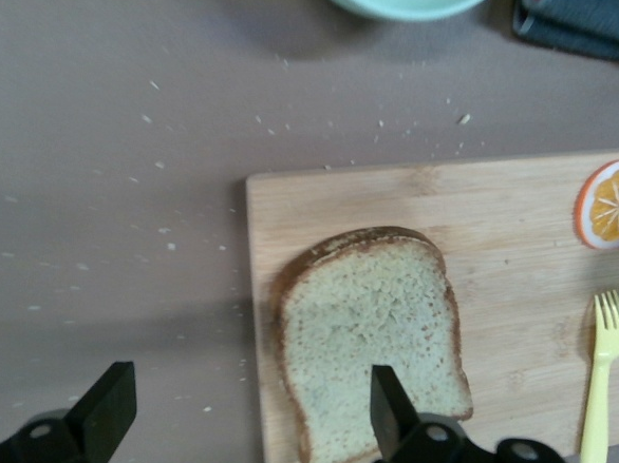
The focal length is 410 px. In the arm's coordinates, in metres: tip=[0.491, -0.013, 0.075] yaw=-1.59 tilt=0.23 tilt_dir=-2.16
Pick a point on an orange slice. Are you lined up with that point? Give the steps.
Orange slice: pixel (596, 213)
Spot straight below the gripper: (236, 295)
Gap right in the picture ≈ 0.225 m
Gap up in the picture ≈ 0.042 m
Picture right, in the arm's axes = (cos(yaw), sin(yaw)) = (cos(-1.59), sin(-1.59)) = (-0.019, -1.000)
Picture up, in the arm's axes = (-sin(yaw), cos(yaw)) = (1.000, -0.019)
Move = gap right × picture right + gap up × picture up = 0.225 × (-0.019, -1.000) + 0.042 × (1.000, -0.019) = (0.038, -0.226) m
Goal = tip + move = (0.491, -0.013) + (0.038, -0.226) = (0.529, -0.239) m
Distance to move = √(0.038² + (-0.226)²) = 0.229 m
Lined up (within 0.02 m)? 0.229 ≥ 0.02, so no
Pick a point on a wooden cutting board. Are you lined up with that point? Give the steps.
Wooden cutting board: pixel (524, 276)
Spot straight below the gripper: (236, 295)
Gap right in the picture ≈ 0.183 m
Gap up in the picture ≈ 0.002 m
Picture right, in the arm's axes = (cos(yaw), sin(yaw)) = (cos(-1.59), sin(-1.59)) = (-0.019, -1.000)
Picture up, in the arm's axes = (-sin(yaw), cos(yaw)) = (1.000, -0.019)
Move = gap right × picture right + gap up × picture up = 0.183 × (-0.019, -1.000) + 0.002 × (1.000, -0.019) = (-0.001, -0.183) m
Goal = tip + move = (0.491, -0.013) + (-0.001, -0.183) = (0.490, -0.196) m
Distance to move = √((-0.001)² + (-0.183)²) = 0.183 m
Lined up (within 0.02 m)? 0.183 ≥ 0.02, so no
